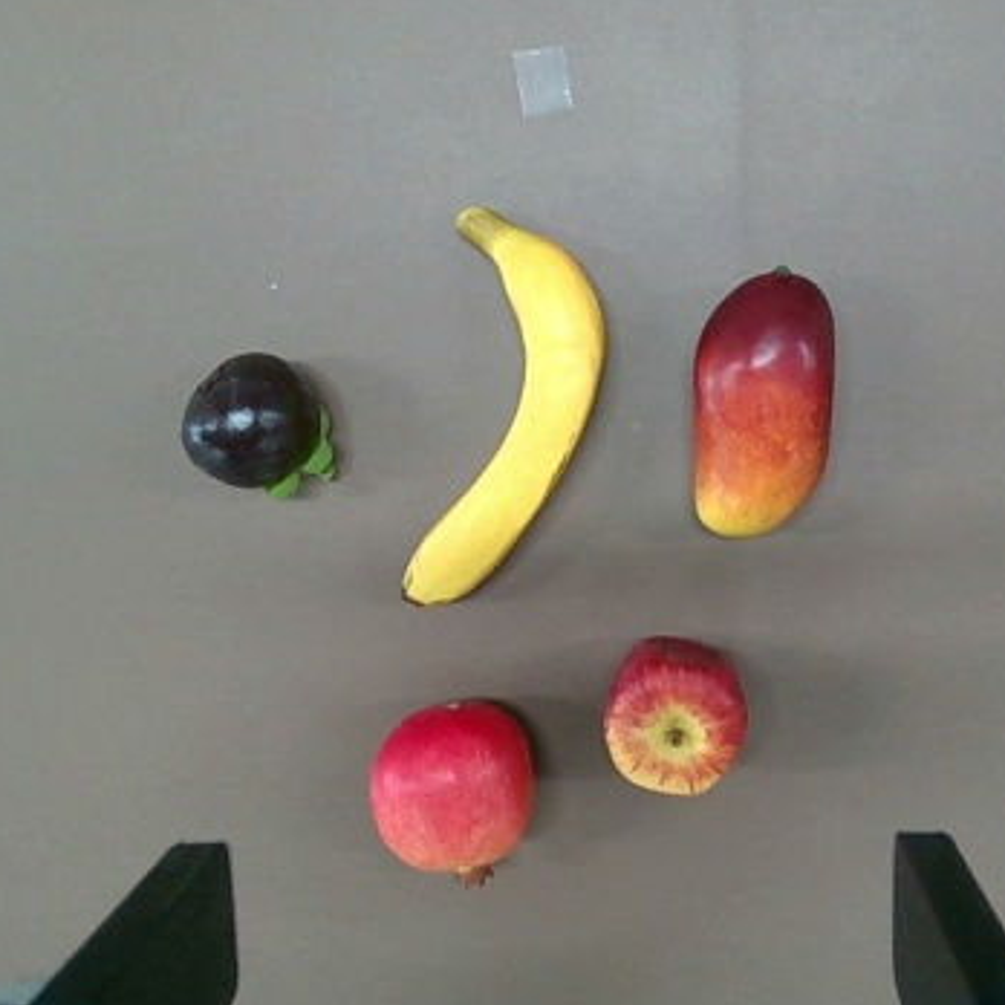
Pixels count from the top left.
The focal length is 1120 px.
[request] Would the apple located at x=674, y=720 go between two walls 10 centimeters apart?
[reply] Yes.
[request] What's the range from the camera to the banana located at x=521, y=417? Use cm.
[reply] That's 51.4 centimeters.
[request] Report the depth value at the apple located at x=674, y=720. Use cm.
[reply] 50.4 centimeters.
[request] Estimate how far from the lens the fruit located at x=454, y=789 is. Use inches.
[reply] Looks like 19.9 inches.
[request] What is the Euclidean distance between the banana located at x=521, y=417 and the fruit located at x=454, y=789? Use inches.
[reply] roughly 6.8 inches
